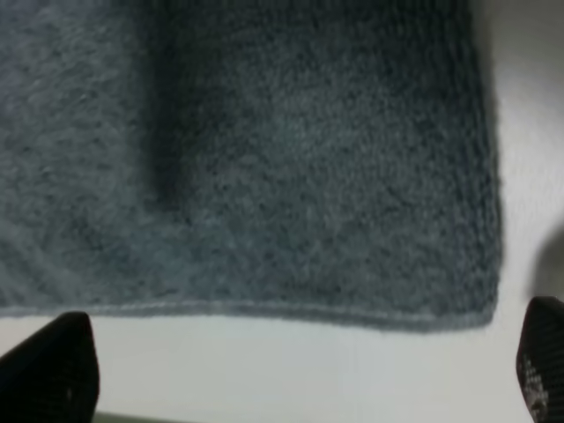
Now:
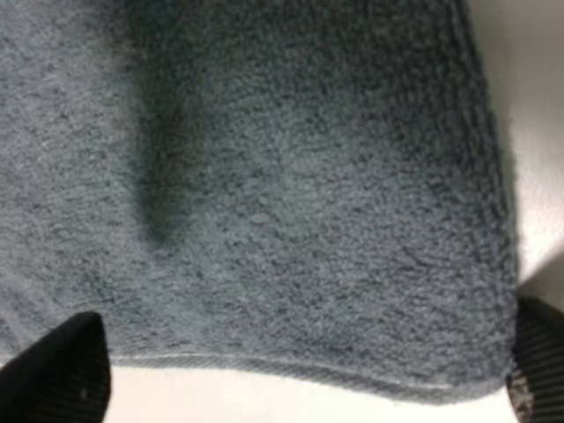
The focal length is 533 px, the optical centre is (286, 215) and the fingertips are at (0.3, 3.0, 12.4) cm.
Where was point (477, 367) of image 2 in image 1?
[458, 300]
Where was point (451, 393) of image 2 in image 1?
[435, 323]
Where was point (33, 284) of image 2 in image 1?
[21, 231]
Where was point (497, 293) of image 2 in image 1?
[478, 230]
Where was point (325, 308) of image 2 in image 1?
[311, 252]
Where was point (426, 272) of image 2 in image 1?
[411, 212]
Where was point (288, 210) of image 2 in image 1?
[277, 151]
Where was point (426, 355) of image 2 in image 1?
[411, 290]
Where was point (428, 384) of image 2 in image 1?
[414, 315]
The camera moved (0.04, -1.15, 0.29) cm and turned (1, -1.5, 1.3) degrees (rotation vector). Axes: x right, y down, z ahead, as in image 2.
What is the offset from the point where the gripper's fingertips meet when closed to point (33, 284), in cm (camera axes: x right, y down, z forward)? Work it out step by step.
Match in image 1: (21, 231)
Lens distortion: small
With the camera's turn undone = (21, 231) rotated by (-1, 1.5, -1.3) degrees = (39, 246)
Disparity in y = 246 - 284 = -38 px
Pixels from centre = 246 - 215 = 31 px
Depth = (focal length * move down - pixels from centre * move ahead) / disparity = (533 * (-1.15) - 31 * 0.29) / (-38) = (-612.95 - 8.99) / (-38) = -621.94 / (-38) = 16.4 cm
Right of the camera = (x - centre x) * depth / focal length = (33 - 286) * 16.4 / 533 = -7.8 cm
Down from the camera = (y - centre y) * depth / focal length = (284 - 215) * 16.4 / 533 = 2.1 cm
Offset = (right, down, depth) - fingertips = (-7.8, 2.1, 16.4) - (0.3, 3.0, 12.4) = (-8.1, -0.9, 4.0) cm
Would the fingertips close on that exact spot? no
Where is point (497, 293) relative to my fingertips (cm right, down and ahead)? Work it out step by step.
Match in image 1: (478, 230)
Lens distortion: small
With the camera's turn undone = (478, 230) rotated by (-1, 1.5, -1.3) degrees = (494, 235)
Disparity in y = 235 - 293 = -58 px
Pixels from centre = 235 - 215 = 20 px
Depth = (focal length * move down - pixels from centre * move ahead) / disparity = (533 * (-1.15) - 20 * 0.29) / (-58) = (-612.95 - 5.8) / (-58) = -618.75 / (-58) = 10.7 cm
Right of the camera = (x - centre x) * depth / focal length = (497 - 286) * 10.7 / 533 = 4.2 cm
Down from the camera = (y - centre y) * depth / focal length = (293 - 215) * 10.7 / 533 = 1.6 cm
Offset = (right, down, depth) - fingertips = (4.2, 1.6, 10.7) - (0.3, 3.0, 12.4) = (3.9, -1.4, -1.7) cm
Would the fingertips close on that exact spot? no
